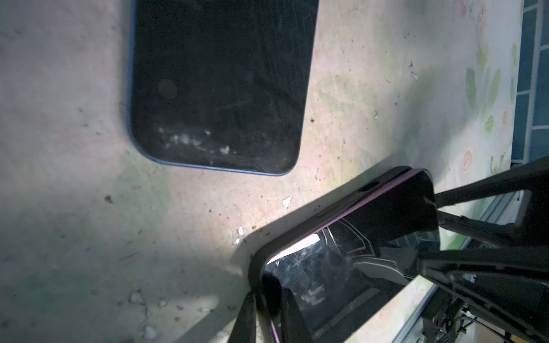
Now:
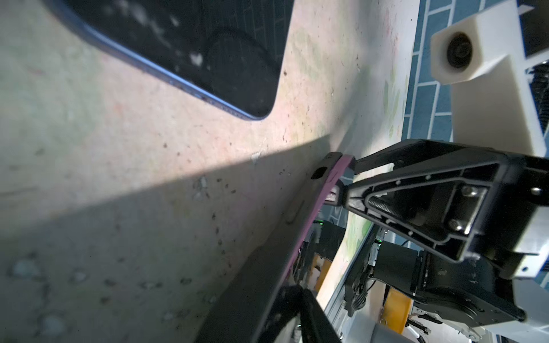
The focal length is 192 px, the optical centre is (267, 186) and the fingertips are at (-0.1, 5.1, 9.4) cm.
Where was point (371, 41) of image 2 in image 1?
[432, 36]
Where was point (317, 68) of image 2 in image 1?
[351, 100]
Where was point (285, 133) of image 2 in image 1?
[317, 173]
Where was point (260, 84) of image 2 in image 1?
[282, 146]
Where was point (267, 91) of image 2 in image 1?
[290, 150]
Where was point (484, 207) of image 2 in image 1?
out of view
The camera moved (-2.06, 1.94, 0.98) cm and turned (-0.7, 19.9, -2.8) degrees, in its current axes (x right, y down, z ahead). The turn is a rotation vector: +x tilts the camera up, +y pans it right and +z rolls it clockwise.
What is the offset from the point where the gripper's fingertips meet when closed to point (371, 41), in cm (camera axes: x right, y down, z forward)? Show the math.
In image 1: (432, 36)
Lens distortion: small
Corrected for the turn = (432, 36) rotated by (0.7, -19.9, 2.8) degrees = (346, 67)
Shift in y = 67 - 41 = 26 px
Pixels from centre = 67 - 186 = -119 px
Depth = (focal length × move down - pixels from centre × move ahead) / shift = (192 × 1.94 - (-119) × 0.98) / 26 = (372.48 - (-116.62)) / 26 = 489.1 / 26 = 18.8 cm
Right of the camera ≈ 10.1 cm
Down from the camera ≈ -13.4 cm
Offset = (right, down, depth) - fingertips = (10.1, -13.4, 18.8) - (-0.1, 5.1, 9.4) = (10.2, -18.5, 9.4) cm
Between the fingers? no
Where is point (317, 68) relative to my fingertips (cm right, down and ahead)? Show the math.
In image 1: (351, 100)
Lens distortion: small
Corrected for the turn = (351, 100) rotated by (0.7, -19.9, 2.8) degrees = (283, 107)
Shift in y = 107 - 68 = 39 px
Pixels from centre = 107 - 186 = -79 px
Depth = (focal length × move down - pixels from centre × move ahead) / shift = (192 × 1.94 - (-79) × 0.98) / 39 = (372.48 - (-77.42)) / 39 = 449.9 / 39 = 11.5 cm
Right of the camera ≈ 3.0 cm
Down from the camera ≈ -6.6 cm
Offset = (right, down, depth) - fingertips = (3.0, -6.6, 11.5) - (-0.1, 5.1, 9.4) = (3.1, -11.7, 2.1) cm
Between the fingers? no
